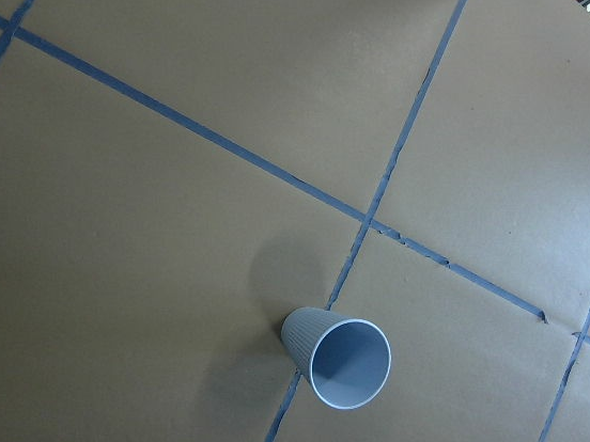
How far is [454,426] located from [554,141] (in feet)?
1.30

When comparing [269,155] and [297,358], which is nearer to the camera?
[297,358]

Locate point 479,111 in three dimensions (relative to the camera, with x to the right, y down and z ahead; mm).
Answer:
(229, -137, 625)

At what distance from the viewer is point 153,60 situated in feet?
1.55

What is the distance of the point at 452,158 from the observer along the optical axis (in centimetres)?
61.4

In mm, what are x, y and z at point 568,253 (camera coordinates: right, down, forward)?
(377, 45, 698)

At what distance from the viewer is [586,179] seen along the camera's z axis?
70.2cm

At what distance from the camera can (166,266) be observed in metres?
0.49

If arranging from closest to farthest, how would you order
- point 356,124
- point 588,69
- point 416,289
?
point 356,124 → point 416,289 → point 588,69

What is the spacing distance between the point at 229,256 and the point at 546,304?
454 millimetres

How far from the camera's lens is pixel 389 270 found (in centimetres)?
59.0

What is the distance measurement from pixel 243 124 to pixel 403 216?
0.22 metres

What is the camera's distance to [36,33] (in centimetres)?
43.2

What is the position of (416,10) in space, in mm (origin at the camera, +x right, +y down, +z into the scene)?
(141, -246, 580)

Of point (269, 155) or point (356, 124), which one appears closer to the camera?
point (269, 155)

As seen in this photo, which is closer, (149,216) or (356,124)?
(149,216)

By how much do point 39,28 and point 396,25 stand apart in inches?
14.72

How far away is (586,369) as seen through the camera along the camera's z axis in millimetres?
728

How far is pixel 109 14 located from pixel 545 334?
666mm

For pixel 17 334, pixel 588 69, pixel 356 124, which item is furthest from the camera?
pixel 588 69

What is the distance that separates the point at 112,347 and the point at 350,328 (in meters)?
0.23

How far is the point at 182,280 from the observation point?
1.628 feet

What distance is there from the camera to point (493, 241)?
0.65m
